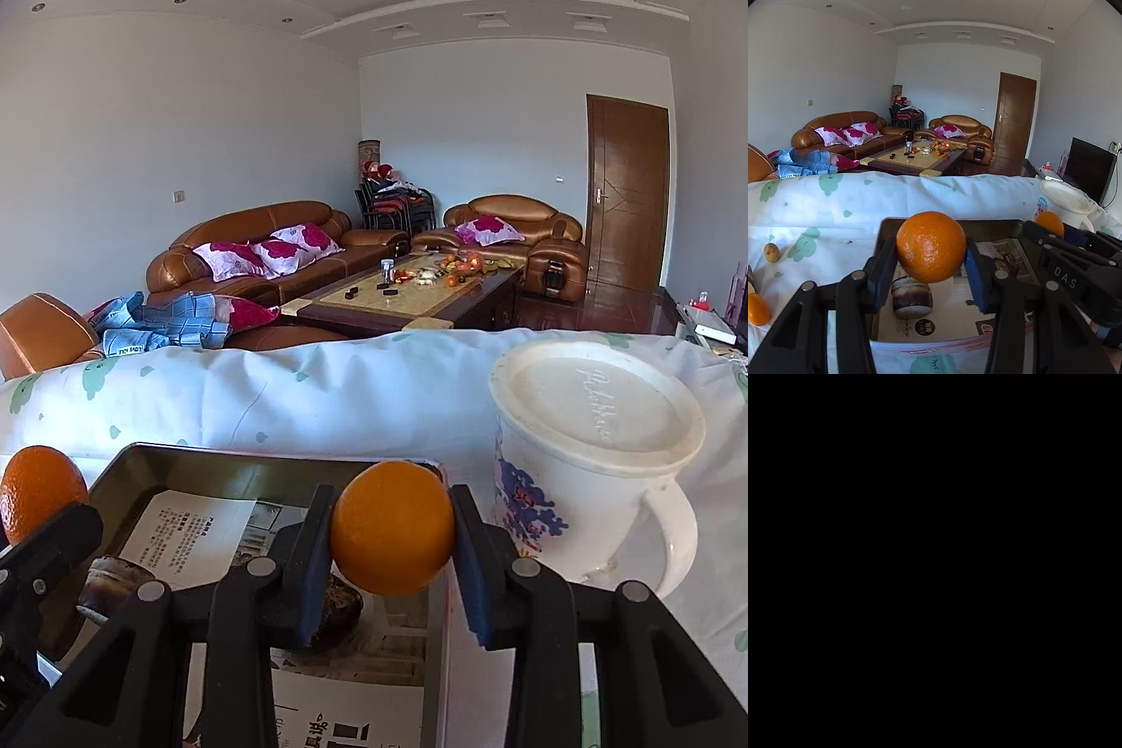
Who's farther from the camera here, point (403, 653) or the lidded white mug at (587, 460)? -> Point (403, 653) is the farther one.
Who's farther from the camera here, point (437, 96) or point (551, 444)? -> Point (437, 96) is the farther one.
If I'm looking through this camera, how far away is point (436, 86)? A rough figure will do. -> Estimated at 3.3 m.
Tell me the distance from the camera to point (430, 78). A rough figure will do. -> Roughly 3.3 m.
Less than 5 m from the camera: is that where point (303, 116) is? -> yes
Depth estimate for point (541, 148), please. A rough figure will do. -> The depth is 3.1 m.
Point (436, 86) is how far from the lidded white mug at (587, 460)? A rough figure will do. -> ~4.6 m
